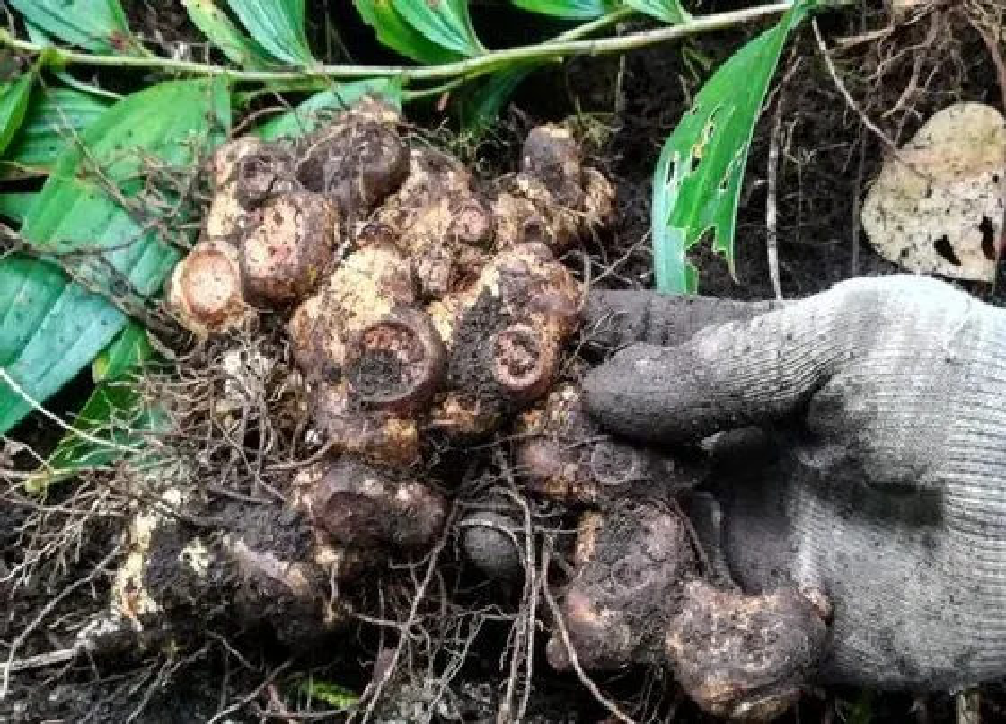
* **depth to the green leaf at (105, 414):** 20.2in.
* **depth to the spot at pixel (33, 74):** 21.1in.
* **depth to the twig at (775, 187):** 20.9in.
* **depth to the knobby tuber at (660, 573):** 17.7in.
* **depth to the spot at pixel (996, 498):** 16.3in.
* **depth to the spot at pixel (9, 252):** 20.2in.
